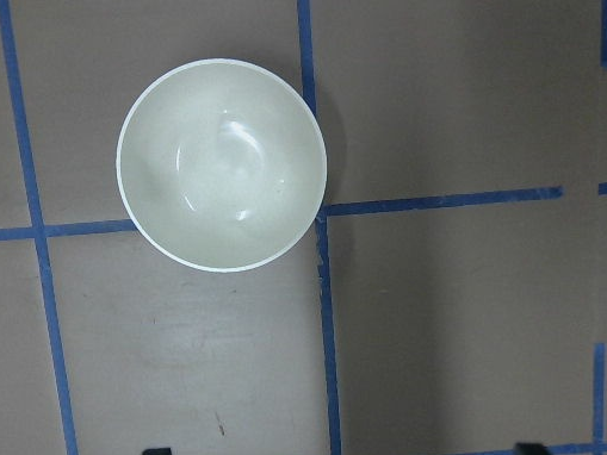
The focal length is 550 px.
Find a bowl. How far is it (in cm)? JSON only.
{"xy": [220, 155], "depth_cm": 45.7}
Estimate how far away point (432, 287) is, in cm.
48.2
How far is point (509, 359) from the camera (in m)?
0.494
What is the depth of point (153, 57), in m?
0.448
